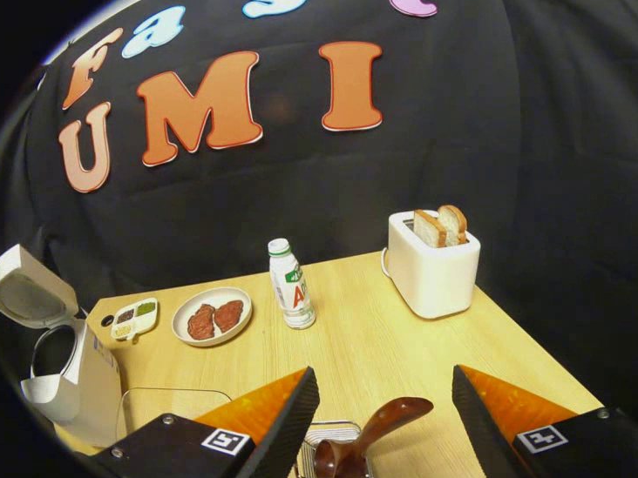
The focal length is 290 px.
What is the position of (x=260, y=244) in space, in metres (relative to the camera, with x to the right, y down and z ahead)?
(-0.173, 0.016, 0.805)

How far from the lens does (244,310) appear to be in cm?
58.9

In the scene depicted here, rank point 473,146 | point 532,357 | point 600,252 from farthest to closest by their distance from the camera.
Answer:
point 473,146 → point 600,252 → point 532,357

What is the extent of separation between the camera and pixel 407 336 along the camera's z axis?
1.434 feet

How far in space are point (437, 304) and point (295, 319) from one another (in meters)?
0.26

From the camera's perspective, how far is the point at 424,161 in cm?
73.5

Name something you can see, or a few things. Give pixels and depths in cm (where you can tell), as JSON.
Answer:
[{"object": "toaster", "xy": [430, 264], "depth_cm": 40.8}, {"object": "bottle", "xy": [291, 285], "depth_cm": 47.7}, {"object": "wooden spoon", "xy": [367, 434]}, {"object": "rice cooker", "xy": [71, 365]}, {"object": "wire chopstick holder", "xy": [316, 433]}, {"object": "light wooden table", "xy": [381, 339], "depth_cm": 44.3}]

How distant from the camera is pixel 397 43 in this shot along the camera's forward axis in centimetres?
57.3

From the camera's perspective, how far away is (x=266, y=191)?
741 mm

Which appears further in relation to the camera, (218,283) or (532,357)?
(218,283)

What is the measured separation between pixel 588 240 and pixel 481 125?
1.659ft

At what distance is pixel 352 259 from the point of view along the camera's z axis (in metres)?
0.76

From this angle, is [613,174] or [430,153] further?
[430,153]

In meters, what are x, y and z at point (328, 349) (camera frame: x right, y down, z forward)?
(0.008, 0.215, 0.449)

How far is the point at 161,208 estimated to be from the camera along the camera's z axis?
2.396 ft

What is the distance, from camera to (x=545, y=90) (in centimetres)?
50.1

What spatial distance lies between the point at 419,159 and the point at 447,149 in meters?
0.10

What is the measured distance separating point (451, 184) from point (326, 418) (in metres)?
0.77
